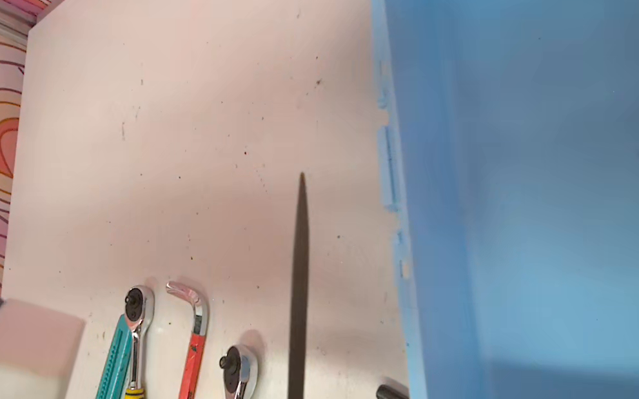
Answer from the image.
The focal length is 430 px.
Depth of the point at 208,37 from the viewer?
about 15.3 inches
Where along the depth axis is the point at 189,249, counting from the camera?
about 13.8 inches
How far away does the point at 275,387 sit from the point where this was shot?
about 10.9 inches
